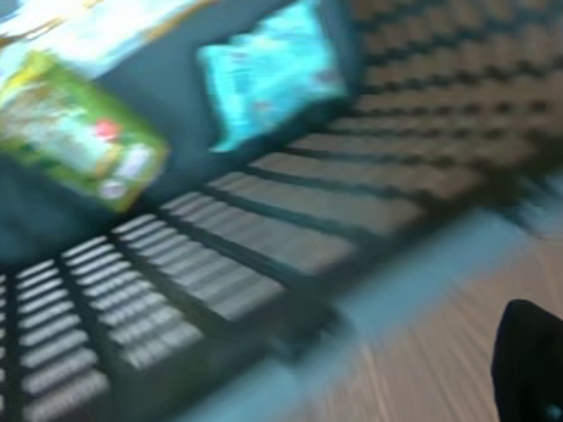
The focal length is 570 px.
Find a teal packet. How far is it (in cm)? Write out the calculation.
Pixel: (272, 74)
Opposite edges: (243, 33), (287, 121)
Size in pixels = √((287 - 243)² + (121 - 33)²) = 98 px
Physical size ≈ 7.4 cm
Distance from the camera = focal length · physical size / size in pixels = 570 · 7.4 / 98 = 43.0 cm
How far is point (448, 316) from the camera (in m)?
0.531
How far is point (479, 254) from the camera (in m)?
0.210
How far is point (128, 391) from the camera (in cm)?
19.6
